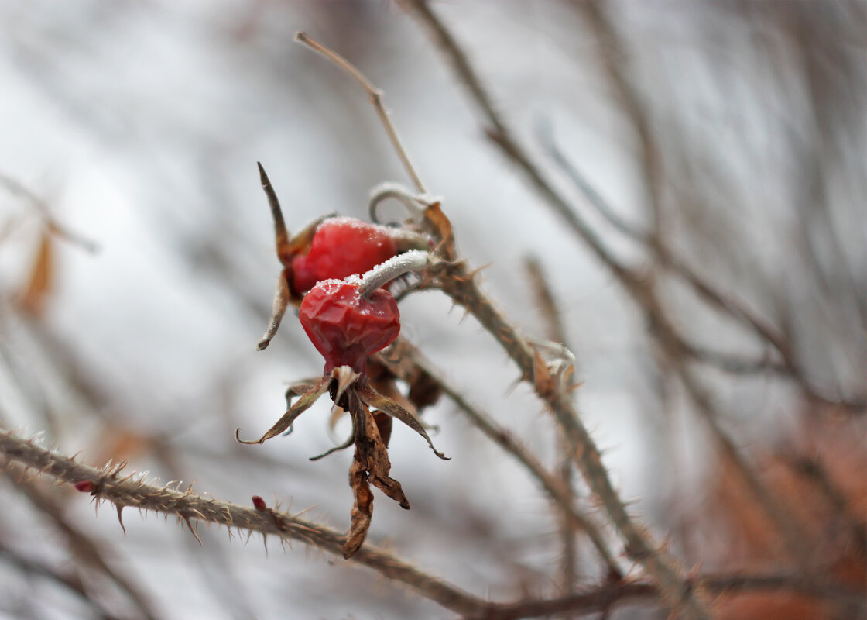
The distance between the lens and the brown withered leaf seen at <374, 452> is 13 cm.
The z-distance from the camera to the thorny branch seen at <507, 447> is 16 cm.
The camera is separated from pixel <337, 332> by 13 cm.
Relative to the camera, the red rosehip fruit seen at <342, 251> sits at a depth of 14 cm.
